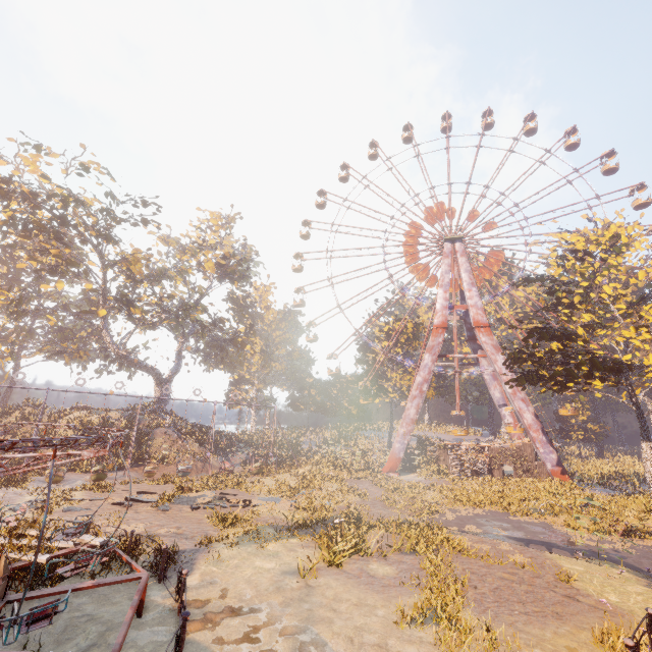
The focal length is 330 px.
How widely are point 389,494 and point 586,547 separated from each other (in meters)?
10.7

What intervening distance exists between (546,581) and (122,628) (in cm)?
1216

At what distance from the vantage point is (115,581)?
7711mm

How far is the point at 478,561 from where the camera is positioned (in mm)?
11875

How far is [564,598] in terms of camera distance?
954 centimetres

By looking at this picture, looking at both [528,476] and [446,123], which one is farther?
[446,123]

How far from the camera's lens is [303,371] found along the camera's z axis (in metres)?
76.7

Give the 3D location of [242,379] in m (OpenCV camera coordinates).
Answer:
(-17.30, 11.15, 67.94)

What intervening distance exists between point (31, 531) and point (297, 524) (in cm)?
908

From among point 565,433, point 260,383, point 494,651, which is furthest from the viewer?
point 260,383

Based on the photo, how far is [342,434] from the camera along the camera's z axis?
63188 millimetres

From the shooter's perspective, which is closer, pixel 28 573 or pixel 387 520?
pixel 28 573

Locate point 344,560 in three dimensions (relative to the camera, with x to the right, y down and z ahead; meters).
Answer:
(0.63, 7.79, 10.81)

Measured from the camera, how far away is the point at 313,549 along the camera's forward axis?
1221 centimetres

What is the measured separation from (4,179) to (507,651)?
40.2 m

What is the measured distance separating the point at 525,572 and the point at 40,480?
1178 inches

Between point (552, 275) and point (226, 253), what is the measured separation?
38.5m

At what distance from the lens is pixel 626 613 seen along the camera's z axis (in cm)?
888

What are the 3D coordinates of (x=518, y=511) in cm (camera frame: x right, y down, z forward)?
(1251, 1211, 2123)

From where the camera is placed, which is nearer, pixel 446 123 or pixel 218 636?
pixel 218 636

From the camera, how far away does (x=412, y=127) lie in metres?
49.6

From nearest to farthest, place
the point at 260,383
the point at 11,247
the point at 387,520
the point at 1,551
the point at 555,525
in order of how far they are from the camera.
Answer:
the point at 1,551
the point at 387,520
the point at 555,525
the point at 11,247
the point at 260,383

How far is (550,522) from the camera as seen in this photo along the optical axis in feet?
64.8
